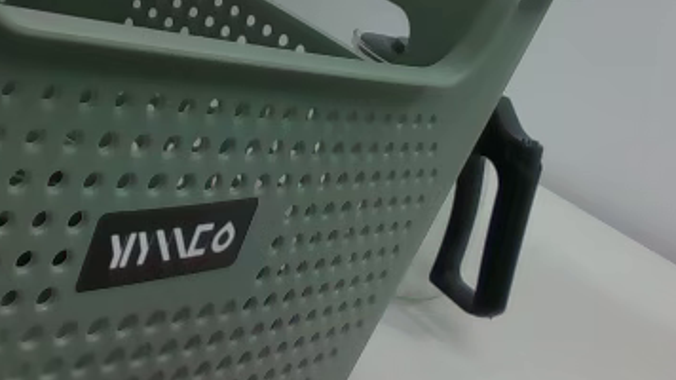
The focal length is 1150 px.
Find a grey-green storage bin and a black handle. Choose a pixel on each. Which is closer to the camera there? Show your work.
Grey-green storage bin: pixel (4, 238), depth: about 25.3 cm
Black handle: pixel (515, 154), depth: about 56.2 cm
Compare the depths: 25.3 < 56.2
Closer to the camera: grey-green storage bin
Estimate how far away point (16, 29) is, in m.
0.218
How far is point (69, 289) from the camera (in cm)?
27.5
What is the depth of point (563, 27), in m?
0.980
